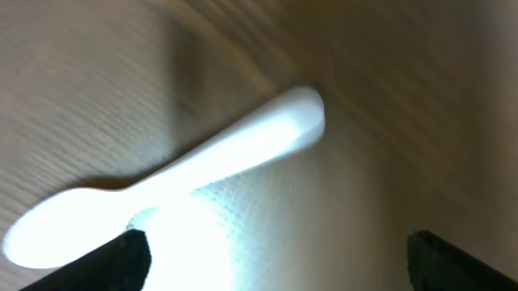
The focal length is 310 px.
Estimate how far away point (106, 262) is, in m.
0.076
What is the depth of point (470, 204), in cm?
17.6
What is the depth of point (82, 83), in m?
0.143
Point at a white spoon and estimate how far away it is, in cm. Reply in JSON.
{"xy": [82, 216], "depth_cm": 15.2}
